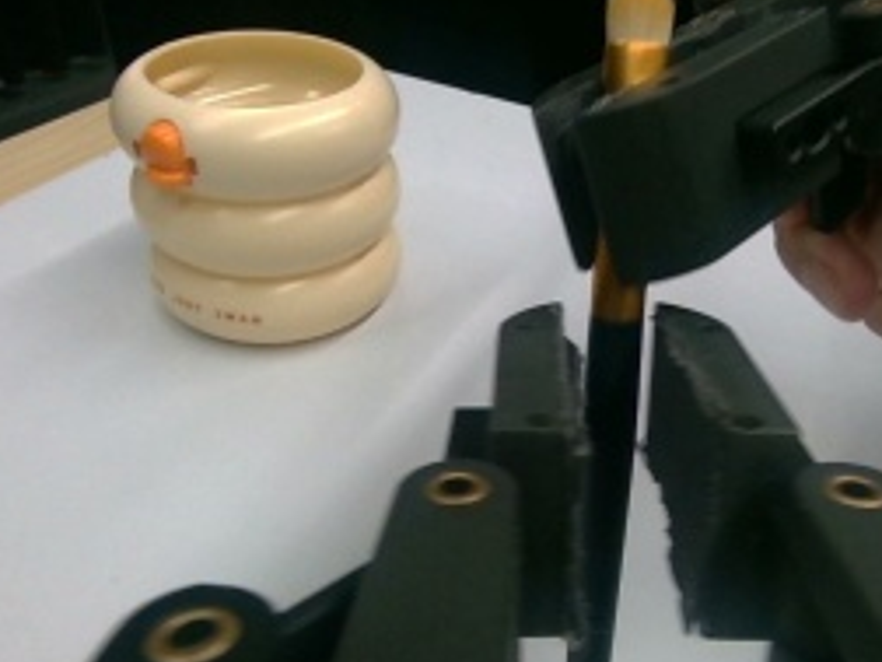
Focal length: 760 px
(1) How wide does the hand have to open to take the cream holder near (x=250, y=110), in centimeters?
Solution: Around 9.6 centimeters
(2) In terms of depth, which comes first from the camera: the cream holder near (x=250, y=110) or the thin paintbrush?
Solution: The thin paintbrush
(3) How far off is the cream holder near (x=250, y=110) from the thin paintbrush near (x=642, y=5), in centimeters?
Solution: Around 19.0 centimeters
